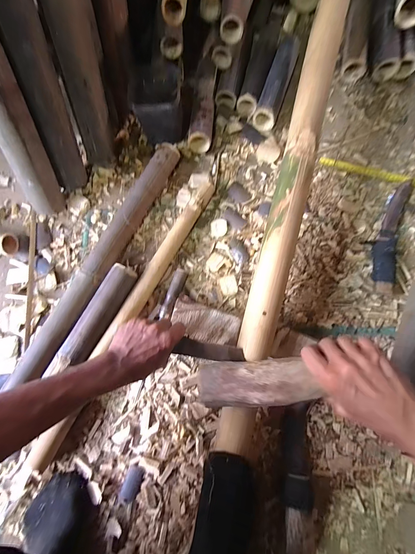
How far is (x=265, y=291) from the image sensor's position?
18.18 inches

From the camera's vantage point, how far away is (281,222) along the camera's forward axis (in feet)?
1.554

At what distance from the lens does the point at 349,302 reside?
558 mm

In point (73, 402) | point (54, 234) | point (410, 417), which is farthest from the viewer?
point (54, 234)

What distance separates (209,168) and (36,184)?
39.1 centimetres

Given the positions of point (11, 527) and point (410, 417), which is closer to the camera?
point (410, 417)

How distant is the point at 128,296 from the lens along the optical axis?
0.534 m

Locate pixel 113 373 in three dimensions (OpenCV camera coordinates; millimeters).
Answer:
(-137, 140, 371)

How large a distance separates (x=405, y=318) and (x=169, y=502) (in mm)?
579

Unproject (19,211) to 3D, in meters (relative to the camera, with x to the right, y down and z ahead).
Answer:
(-0.460, -0.161, 0.629)

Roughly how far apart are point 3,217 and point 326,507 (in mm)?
922

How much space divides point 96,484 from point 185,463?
0.554 feet

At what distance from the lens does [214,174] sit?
646mm

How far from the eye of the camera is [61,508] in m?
0.446

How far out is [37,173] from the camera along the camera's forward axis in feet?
1.752

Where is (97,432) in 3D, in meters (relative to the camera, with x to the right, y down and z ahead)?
(-0.217, 0.304, 0.500)

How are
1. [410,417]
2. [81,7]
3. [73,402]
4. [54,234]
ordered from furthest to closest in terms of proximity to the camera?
[54,234] > [81,7] > [73,402] > [410,417]

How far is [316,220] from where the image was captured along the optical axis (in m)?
0.604

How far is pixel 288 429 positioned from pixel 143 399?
28.8 cm

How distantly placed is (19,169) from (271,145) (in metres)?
0.566

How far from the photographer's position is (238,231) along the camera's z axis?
1.961 feet

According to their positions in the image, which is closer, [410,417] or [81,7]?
[410,417]

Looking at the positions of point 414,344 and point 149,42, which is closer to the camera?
point 414,344
